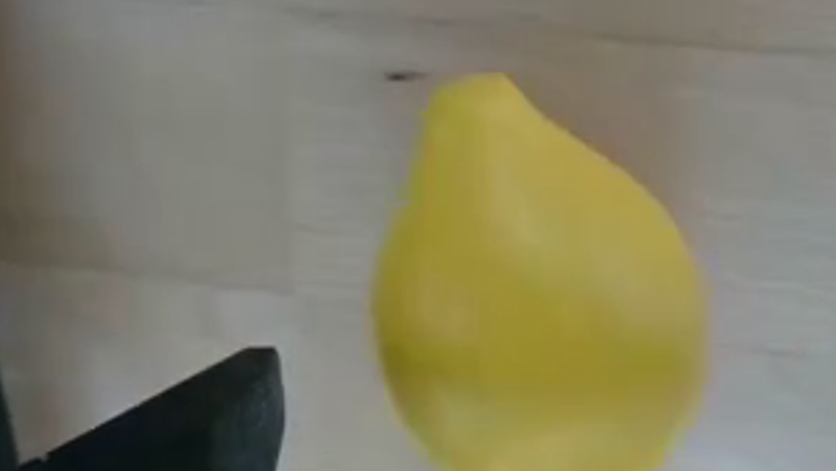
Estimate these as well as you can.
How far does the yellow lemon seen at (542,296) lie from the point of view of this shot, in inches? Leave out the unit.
4.4
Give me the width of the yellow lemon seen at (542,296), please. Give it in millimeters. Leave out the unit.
48
